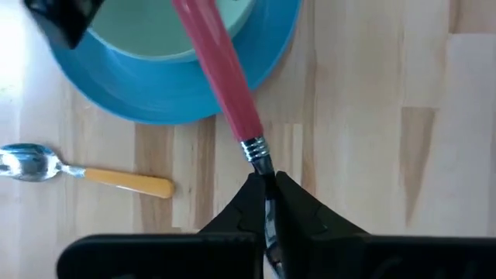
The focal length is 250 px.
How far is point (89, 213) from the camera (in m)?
0.272
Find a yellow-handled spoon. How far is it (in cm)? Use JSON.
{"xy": [32, 163], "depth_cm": 26.1}
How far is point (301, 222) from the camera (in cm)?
6.5
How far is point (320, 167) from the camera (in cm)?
24.9
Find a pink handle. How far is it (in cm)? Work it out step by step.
Position in the image: (214, 43)
Edge pixels: (205, 73), (237, 58)
Apparent size = sqrt((237 - 205)^2 + (73 - 58)^2) = 35 px
Real size: about 1.2 cm
Distance = focal length * real size / apparent size = 250 * 1.2 / 35 = 8.6 cm
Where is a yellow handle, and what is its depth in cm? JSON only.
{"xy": [156, 186], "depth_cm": 25.8}
